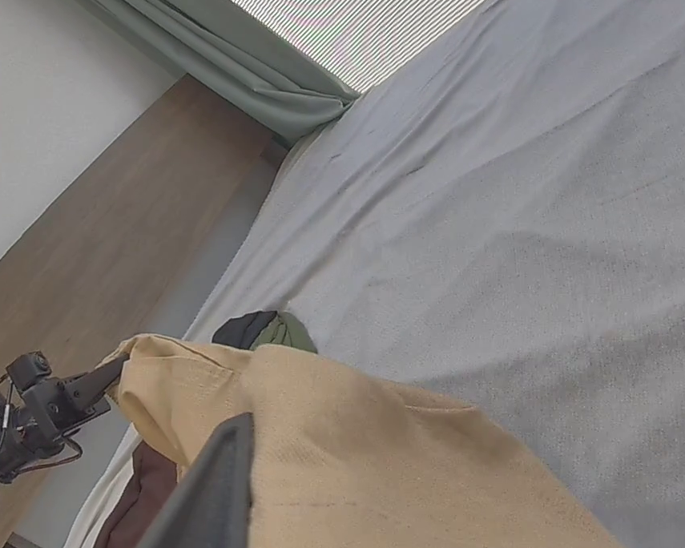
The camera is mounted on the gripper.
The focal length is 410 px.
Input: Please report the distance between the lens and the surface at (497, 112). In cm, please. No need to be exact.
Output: about 56 cm
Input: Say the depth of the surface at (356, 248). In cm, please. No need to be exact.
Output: about 65 cm
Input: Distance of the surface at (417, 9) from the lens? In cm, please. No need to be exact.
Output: about 105 cm
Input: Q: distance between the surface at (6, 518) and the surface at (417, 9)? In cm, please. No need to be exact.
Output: about 165 cm
